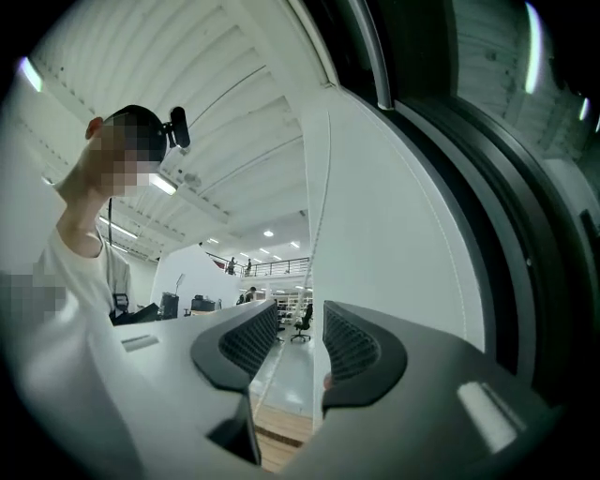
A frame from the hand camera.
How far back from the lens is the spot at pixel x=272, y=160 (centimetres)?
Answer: 144 cm
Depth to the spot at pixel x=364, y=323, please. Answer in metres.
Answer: 0.07 m
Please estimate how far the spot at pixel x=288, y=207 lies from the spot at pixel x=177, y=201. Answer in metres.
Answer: 1.83 m
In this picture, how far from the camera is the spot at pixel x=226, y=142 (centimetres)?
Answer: 119 cm
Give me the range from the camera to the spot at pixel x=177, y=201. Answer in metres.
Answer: 1.83 m
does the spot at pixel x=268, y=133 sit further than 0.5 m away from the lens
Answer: yes
